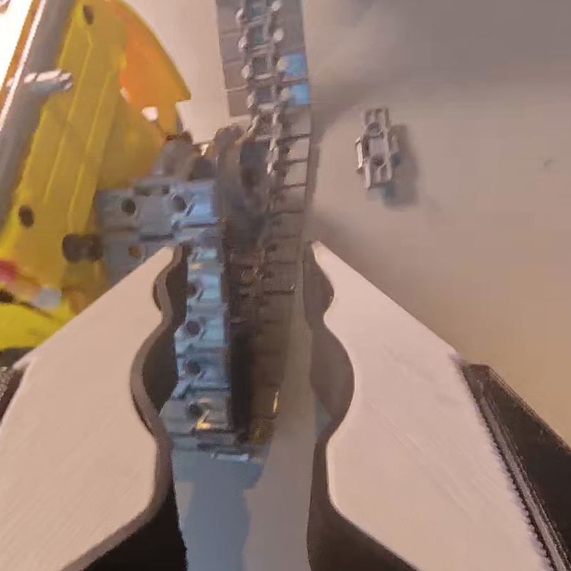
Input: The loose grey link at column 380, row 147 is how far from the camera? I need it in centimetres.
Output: 23.7 centimetres from the camera.
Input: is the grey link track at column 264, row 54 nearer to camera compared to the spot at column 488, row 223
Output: no
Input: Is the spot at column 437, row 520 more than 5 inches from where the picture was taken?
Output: no
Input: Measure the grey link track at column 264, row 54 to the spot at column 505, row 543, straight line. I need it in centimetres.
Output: The distance is about 22.5 centimetres.
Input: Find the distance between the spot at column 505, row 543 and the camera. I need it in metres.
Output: Its depth is about 0.068 metres.
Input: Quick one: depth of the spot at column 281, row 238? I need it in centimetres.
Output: Close to 23.3 centimetres.
